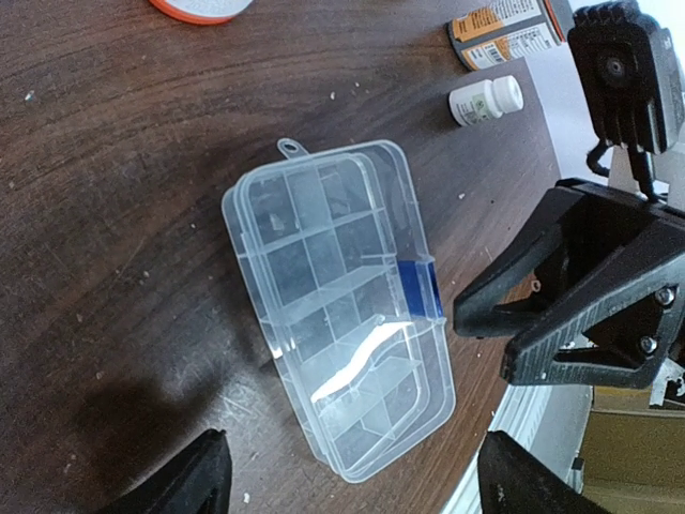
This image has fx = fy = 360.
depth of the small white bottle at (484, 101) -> About 8.7 inches
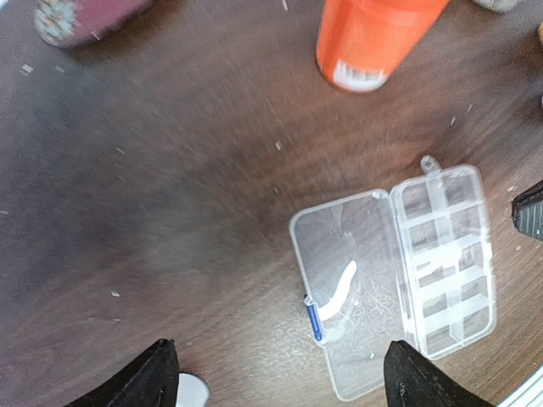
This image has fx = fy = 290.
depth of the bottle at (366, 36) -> About 4.3 inches
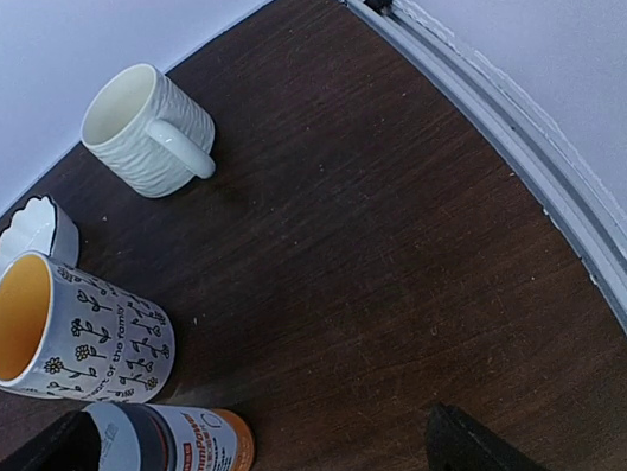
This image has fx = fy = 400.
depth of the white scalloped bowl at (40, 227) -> About 16.6 inches
